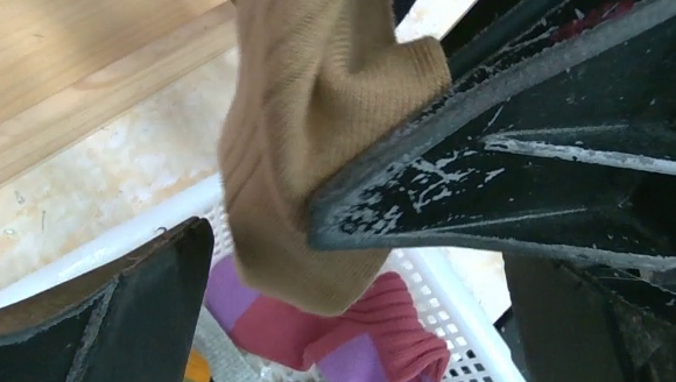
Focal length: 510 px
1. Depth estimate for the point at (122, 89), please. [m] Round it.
Roughly 0.38 m from the viewpoint.
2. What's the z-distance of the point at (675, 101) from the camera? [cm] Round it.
Estimated at 9 cm.
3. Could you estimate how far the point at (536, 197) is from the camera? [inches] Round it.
That's 4 in.
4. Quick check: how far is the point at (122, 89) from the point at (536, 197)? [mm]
approx 352 mm
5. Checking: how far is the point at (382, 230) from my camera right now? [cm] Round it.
It's 9 cm away.
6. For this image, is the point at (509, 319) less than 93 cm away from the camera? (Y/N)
Y.
